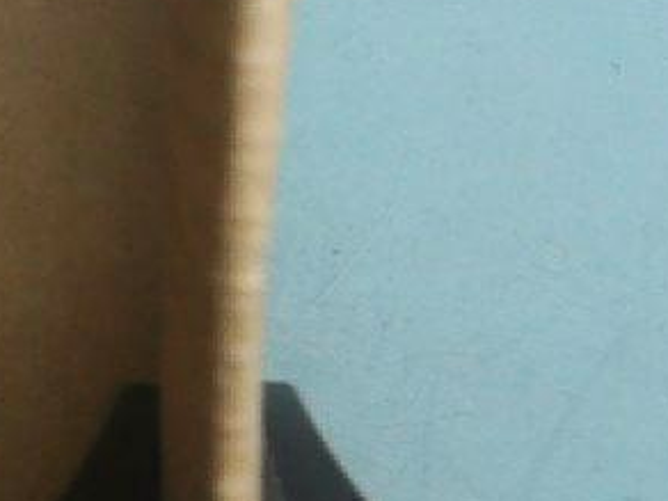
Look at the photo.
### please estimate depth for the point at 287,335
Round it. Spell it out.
thirty-six centimetres

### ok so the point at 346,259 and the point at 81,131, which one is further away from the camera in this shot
the point at 346,259

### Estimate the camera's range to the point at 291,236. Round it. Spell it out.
thirty-six centimetres

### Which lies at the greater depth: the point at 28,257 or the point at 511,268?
the point at 511,268

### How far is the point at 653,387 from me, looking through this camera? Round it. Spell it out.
thirty-eight centimetres

